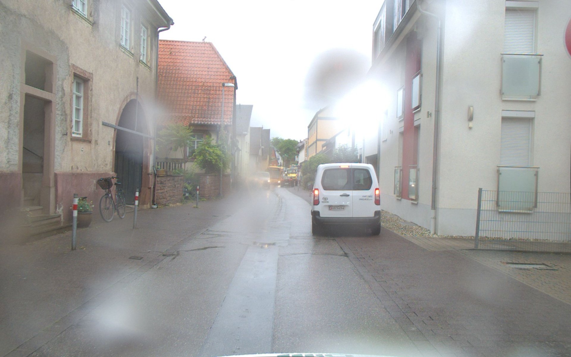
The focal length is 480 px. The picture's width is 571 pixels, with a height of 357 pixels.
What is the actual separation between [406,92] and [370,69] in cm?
506

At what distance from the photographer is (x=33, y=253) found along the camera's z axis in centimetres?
803

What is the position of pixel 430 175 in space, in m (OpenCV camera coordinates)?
(4.12, 0.00, 14.06)

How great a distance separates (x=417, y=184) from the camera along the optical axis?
1505cm

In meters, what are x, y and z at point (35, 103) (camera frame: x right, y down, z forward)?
(-5.73, -1.55, 10.79)

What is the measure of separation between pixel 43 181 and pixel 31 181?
18.0 inches

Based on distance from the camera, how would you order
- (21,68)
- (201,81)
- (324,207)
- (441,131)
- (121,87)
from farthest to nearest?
(201,81) → (121,87) → (441,131) → (324,207) → (21,68)

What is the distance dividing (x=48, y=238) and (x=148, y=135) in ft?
29.5

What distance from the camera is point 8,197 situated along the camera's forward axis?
28.5ft

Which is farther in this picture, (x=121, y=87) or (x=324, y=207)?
(x=121, y=87)

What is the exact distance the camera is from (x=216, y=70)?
105 ft

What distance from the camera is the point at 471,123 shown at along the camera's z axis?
12852 mm

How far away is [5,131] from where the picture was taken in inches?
343

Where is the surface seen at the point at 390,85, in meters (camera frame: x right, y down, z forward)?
(4.43, -3.79, 21.15)

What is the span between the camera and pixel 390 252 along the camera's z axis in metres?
9.54

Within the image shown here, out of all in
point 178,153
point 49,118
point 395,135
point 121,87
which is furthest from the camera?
point 178,153

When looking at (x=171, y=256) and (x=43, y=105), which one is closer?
(x=171, y=256)

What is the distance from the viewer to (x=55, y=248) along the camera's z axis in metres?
8.51

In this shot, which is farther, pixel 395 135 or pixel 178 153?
pixel 178 153

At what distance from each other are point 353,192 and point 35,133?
7.57 m

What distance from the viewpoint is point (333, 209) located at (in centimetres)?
1200

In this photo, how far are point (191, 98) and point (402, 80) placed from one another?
15.6 m

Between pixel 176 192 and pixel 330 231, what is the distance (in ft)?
36.9
